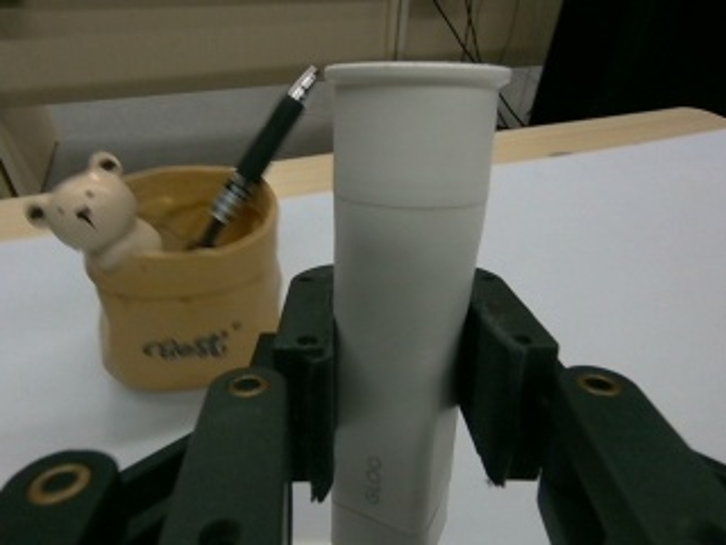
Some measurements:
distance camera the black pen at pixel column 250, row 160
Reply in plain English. The distance from the camera to the black pen at pixel column 250, row 160 is 20.4 cm.
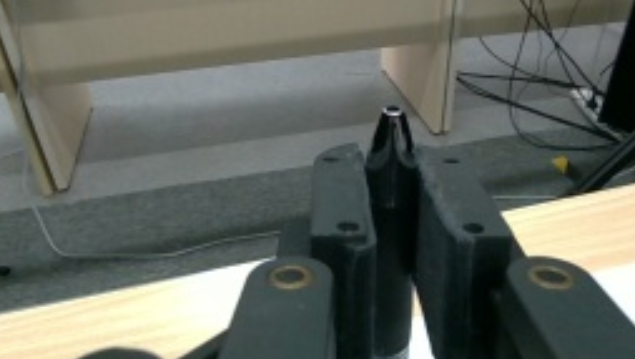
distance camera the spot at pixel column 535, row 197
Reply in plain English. The distance from the camera to the spot at pixel column 535, row 197 is 148.7 cm.
